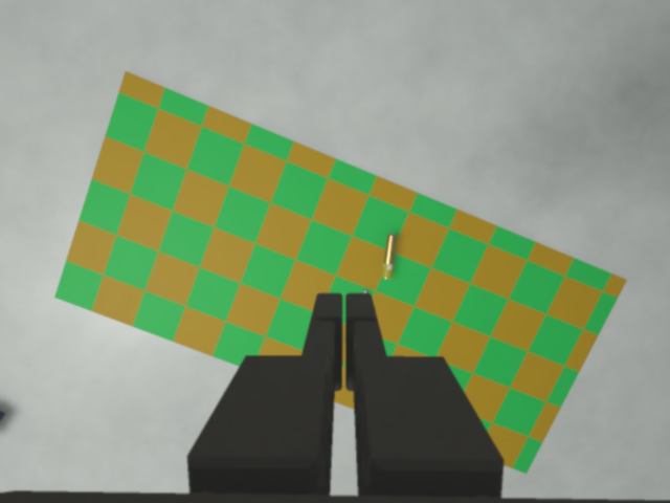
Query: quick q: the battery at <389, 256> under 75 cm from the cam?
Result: Yep
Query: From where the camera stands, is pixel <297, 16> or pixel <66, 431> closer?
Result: Measured from the camera, the closer of pixel <297, 16> and pixel <66, 431> is pixel <297, 16>.
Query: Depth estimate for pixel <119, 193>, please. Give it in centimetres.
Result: The z-distance from the camera to pixel <119, 193> is 39.5 cm.
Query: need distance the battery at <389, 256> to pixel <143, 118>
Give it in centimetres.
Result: Measured point to point, the battery at <389, 256> and pixel <143, 118> are 27.4 cm apart.
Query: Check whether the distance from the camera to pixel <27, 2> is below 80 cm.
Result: Yep
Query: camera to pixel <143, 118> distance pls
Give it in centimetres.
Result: Seen from the camera, pixel <143, 118> lies at a depth of 38.5 cm.
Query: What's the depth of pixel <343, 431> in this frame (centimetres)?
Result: The z-distance from the camera to pixel <343, 431> is 43.6 cm.
